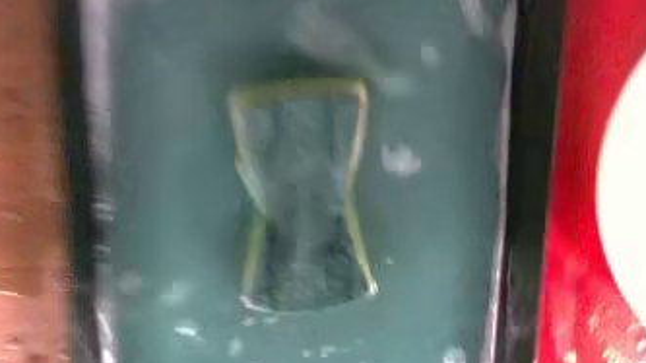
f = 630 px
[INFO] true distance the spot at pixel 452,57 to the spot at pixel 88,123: 15.6 cm
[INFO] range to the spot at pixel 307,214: 26.1 cm
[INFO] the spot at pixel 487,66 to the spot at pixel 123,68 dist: 15.4 cm
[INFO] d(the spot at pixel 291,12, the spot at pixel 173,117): 6.6 cm
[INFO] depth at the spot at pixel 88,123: 26.0 cm
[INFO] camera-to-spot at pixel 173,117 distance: 26.4 cm
